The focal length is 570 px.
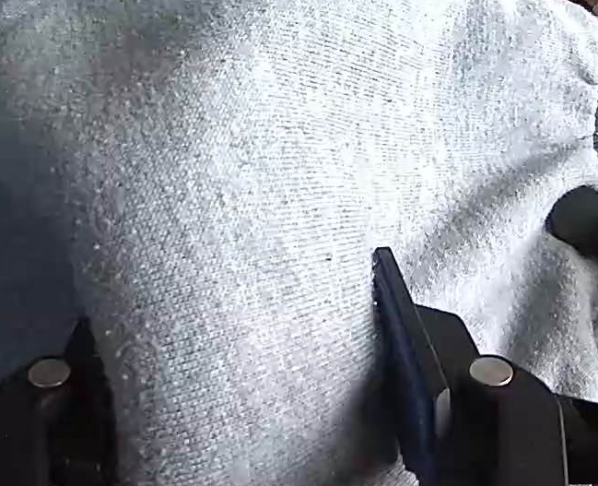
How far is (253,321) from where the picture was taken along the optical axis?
0.090 meters

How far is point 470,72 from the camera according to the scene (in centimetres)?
14.9

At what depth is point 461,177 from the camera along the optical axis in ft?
0.468

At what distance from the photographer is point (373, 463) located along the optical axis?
9.6cm

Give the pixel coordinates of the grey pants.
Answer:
(278, 137)

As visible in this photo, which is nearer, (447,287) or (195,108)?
(195,108)

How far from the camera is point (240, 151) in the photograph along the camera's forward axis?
97 millimetres

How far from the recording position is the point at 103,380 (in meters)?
0.082

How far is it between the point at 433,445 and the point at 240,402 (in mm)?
30

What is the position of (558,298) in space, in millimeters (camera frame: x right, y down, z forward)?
(78, 20, 160)

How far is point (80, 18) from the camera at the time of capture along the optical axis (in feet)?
0.343

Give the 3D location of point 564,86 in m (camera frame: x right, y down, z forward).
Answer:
(0.093, -0.050, 0.177)

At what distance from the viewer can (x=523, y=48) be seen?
16.6 centimetres

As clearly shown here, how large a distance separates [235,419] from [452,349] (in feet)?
0.121

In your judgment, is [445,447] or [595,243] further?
[595,243]

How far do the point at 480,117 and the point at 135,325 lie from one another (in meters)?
0.112

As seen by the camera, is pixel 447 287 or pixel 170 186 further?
pixel 447 287

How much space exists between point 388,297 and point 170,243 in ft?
0.135
